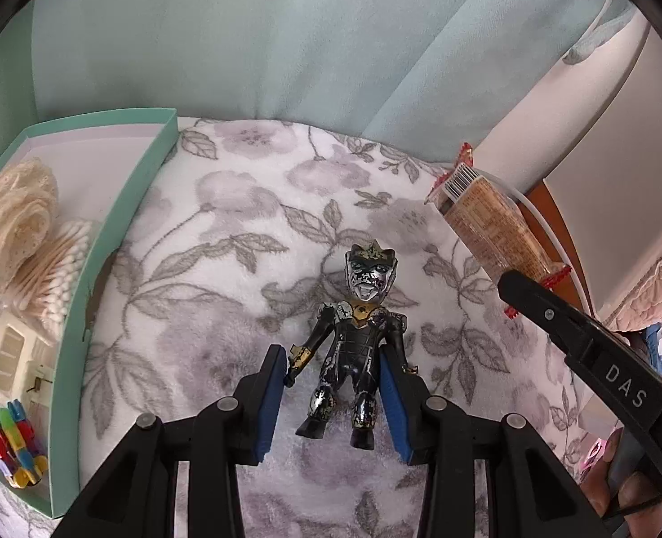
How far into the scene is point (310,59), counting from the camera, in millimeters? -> approx. 181 mm
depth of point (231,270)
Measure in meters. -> approx. 0.157 m
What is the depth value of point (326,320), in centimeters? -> approx. 12.2 cm
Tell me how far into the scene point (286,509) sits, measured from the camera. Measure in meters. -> approx. 0.097 m
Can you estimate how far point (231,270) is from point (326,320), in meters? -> approx. 0.070 m
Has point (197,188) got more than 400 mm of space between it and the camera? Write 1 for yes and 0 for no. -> 0
